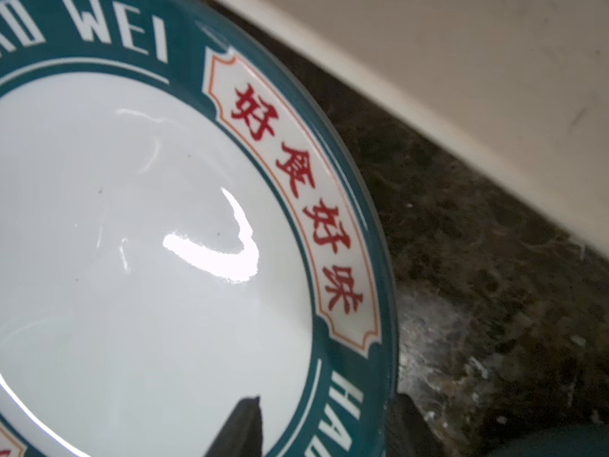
* **left or right from the gripper to the plate near 108,256:** left
* **the plate near 108,256 along-axis offset from fingertips:** 4.9 cm
* **Camera frame vertical offset sign from the gripper axis for the plate near 108,256:** up
